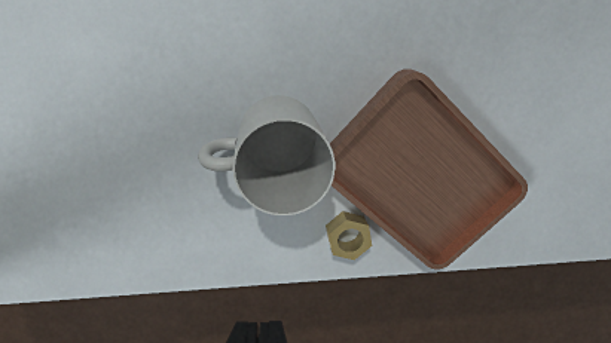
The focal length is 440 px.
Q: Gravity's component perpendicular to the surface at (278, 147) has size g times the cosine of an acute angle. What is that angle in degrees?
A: ~0°
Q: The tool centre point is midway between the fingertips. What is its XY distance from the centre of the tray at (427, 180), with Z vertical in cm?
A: ~15.8 centimeters
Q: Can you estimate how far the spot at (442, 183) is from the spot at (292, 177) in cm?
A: ~14.4 centimeters
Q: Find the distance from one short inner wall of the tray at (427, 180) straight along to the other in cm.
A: ~15.7 centimeters
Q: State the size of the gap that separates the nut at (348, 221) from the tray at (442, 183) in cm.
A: ~0.6 centimeters
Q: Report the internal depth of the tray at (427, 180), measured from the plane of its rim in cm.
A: ~1.7 centimeters
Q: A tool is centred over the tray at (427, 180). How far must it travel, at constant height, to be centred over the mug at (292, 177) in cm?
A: ~13.7 centimeters
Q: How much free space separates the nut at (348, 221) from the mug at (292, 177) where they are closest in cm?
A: ~6.1 centimeters
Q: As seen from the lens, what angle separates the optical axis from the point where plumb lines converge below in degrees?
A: ~20°
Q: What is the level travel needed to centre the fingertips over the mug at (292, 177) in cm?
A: ~2.3 centimeters
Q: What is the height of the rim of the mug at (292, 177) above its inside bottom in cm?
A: ~8.8 centimeters
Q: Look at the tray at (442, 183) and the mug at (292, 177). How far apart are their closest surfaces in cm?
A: ~0.7 centimeters
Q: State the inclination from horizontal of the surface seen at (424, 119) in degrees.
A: ~0°
